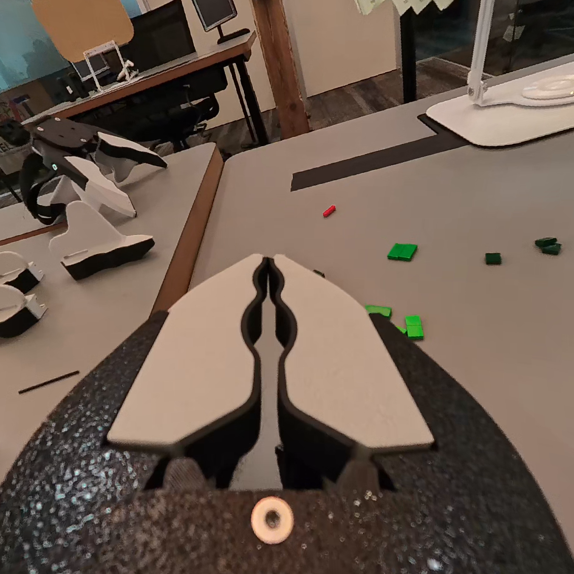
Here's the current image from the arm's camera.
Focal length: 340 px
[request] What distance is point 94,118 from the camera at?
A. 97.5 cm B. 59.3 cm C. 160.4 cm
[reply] C
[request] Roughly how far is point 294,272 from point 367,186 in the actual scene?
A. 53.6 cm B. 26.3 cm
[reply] B
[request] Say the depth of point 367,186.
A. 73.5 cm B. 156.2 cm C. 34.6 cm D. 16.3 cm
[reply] C
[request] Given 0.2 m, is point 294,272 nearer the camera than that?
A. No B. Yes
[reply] B
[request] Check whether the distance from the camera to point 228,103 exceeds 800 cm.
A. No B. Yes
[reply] A
